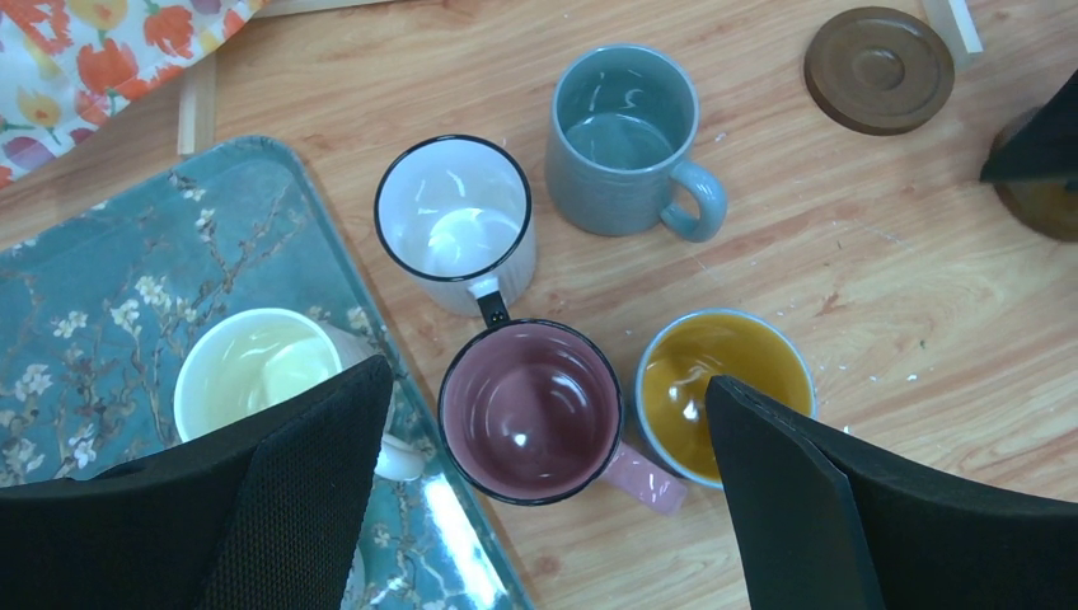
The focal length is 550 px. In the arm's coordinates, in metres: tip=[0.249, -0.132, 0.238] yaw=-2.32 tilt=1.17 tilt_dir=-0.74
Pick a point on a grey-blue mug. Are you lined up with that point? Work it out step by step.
Grey-blue mug: pixel (627, 102)
Going straight down, the gripper lands at: (559, 435)
Error right in the picture ≈ 0.046 m
Error up in the picture ≈ 0.233 m
Picture right, in the arm's axes = (cos(yaw), sin(yaw)) = (cos(-2.32), sin(-2.32)) = (-0.681, -0.732)
Picture up, in the arm's axes = (-sin(yaw), cos(yaw)) = (0.732, -0.681)
Move = error right * picture right + error up * picture up = 0.046 * (-0.681, -0.732) + 0.233 * (0.732, -0.681) = (0.139, -0.192) m
Goal = tip + move = (0.249, -0.132) + (0.139, -0.192) = (0.388, -0.324) m
Distance to move = sqrt(0.139^2 + (-0.192)^2) = 0.237 m
Lined up (within 0.02 m)? 0.237 >= 0.02, so no
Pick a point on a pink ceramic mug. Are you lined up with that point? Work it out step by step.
Pink ceramic mug: pixel (529, 399)
Going straight down, the gripper lands at: (559, 435)
Error right in the picture ≈ -0.020 m
Error up in the picture ≈ 0.022 m
Picture right, in the arm's axes = (cos(yaw), sin(yaw)) = (cos(-2.32), sin(-2.32)) = (-0.681, -0.732)
Picture up, in the arm's axes = (-sin(yaw), cos(yaw)) = (0.732, -0.681)
Move = error right * picture right + error up * picture up = -0.020 * (-0.681, -0.732) + 0.022 * (0.732, -0.681) = (0.030, 0.000) m
Goal = tip + move = (0.249, -0.132) + (0.030, 0.000) = (0.279, -0.132) m
Distance to move = sqrt(0.030^2 + 0.000^2) = 0.030 m
Lined up (within 0.02 m)? 0.030 >= 0.02, so no
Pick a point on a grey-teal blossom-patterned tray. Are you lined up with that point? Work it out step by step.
Grey-teal blossom-patterned tray: pixel (211, 244)
Going straight down, the gripper lands at: (559, 435)
Error right in the picture ≈ -0.258 m
Error up in the picture ≈ 0.132 m
Picture right, in the arm's axes = (cos(yaw), sin(yaw)) = (cos(-2.32), sin(-2.32)) = (-0.681, -0.732)
Picture up, in the arm's axes = (-sin(yaw), cos(yaw)) = (0.732, -0.681)
Move = error right * picture right + error up * picture up = -0.258 * (-0.681, -0.732) + 0.132 * (0.732, -0.681) = (0.272, 0.099) m
Goal = tip + move = (0.249, -0.132) + (0.272, 0.099) = (0.521, -0.033) m
Distance to move = sqrt(0.272^2 + 0.099^2) = 0.289 m
Lined up (within 0.02 m)? 0.289 >= 0.02, so no
